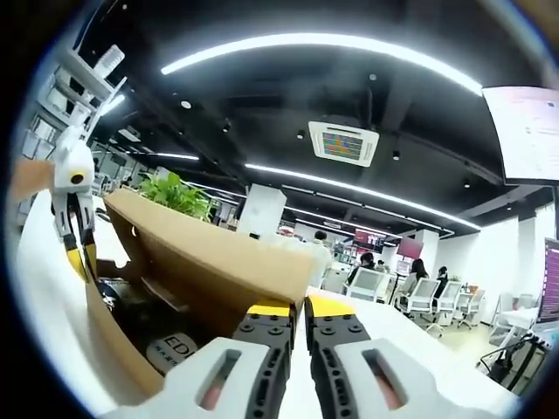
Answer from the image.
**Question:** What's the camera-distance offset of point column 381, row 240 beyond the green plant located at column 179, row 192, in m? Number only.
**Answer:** 2.52

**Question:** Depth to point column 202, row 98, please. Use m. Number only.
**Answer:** 2.31

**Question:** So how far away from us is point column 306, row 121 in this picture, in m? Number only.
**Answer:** 2.46

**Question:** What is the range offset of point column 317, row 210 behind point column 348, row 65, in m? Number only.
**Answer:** 3.35

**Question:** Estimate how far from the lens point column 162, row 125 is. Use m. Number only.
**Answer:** 3.13

